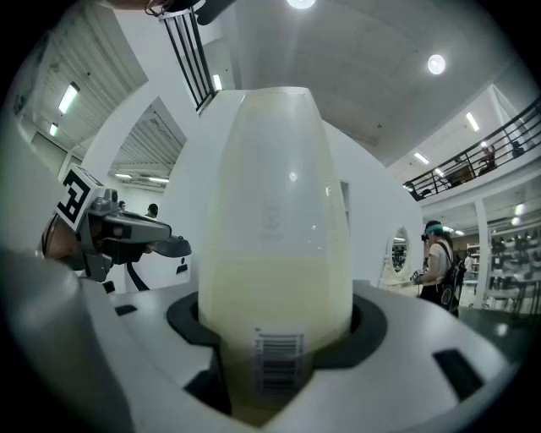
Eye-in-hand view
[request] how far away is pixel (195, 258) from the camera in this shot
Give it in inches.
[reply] Somewhere near 47.0 inches.
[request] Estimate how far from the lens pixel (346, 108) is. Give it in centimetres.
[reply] Looks like 303.2 centimetres.
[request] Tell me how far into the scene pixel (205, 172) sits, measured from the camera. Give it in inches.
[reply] I'd say 55.4 inches.
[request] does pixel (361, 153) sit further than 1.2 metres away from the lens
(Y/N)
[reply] Y
